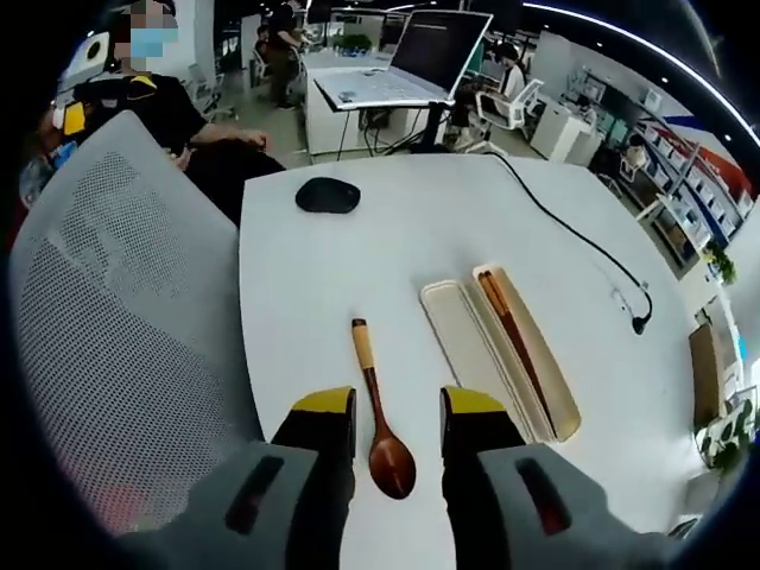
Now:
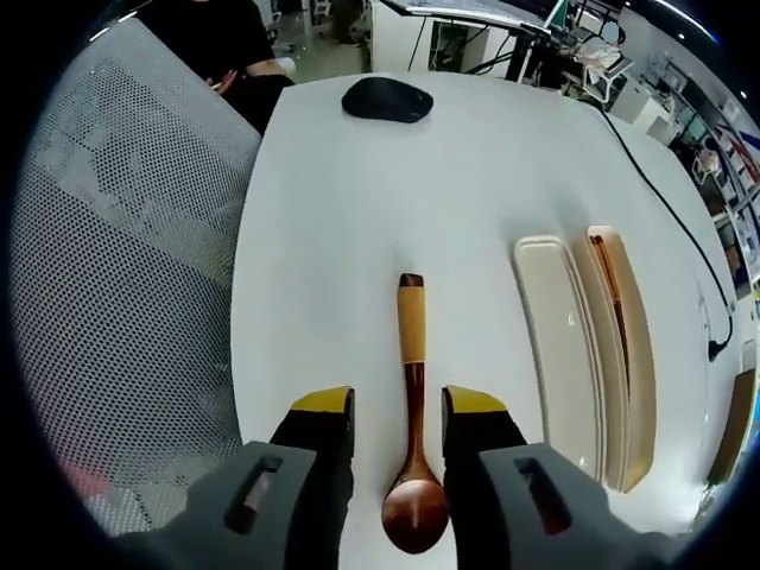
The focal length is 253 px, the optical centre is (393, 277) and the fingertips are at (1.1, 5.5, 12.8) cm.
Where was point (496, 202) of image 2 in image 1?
[409, 262]
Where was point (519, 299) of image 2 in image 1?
[430, 327]
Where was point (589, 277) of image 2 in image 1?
[479, 302]
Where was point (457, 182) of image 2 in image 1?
[381, 254]
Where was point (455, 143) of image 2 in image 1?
[379, 225]
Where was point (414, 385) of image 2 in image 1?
[370, 382]
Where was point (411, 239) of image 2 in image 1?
[354, 297]
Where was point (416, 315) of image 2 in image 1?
[365, 342]
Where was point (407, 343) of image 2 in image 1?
[363, 359]
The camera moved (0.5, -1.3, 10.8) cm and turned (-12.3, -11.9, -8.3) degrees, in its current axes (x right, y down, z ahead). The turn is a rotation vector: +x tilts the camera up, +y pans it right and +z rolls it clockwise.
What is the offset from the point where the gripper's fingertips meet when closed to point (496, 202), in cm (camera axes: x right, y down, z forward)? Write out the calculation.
In image 1: (409, 262)
Lens distortion: too large to triangulate
Estimated depth ≈ 19.0 cm
Right of the camera ≈ 8.5 cm
Down from the camera ≈ -6.2 cm
From the fingertips = (right, down, depth) - fingertips = (8.5, -6.2, 19.0) - (1.1, 5.5, 12.8) = (7.4, -11.7, 6.2) cm
Between the fingers? no
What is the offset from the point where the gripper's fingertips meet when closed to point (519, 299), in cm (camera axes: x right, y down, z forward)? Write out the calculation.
In image 1: (430, 327)
Lens distortion: too large to triangulate
Estimated depth ≈ 15.9 cm
Right of the camera ≈ 8.7 cm
Down from the camera ≈ 1.5 cm
From the fingertips = (right, down, depth) - fingertips = (8.7, 1.5, 15.9) - (1.1, 5.5, 12.8) = (7.6, -4.0, 3.1) cm
Between the fingers? no
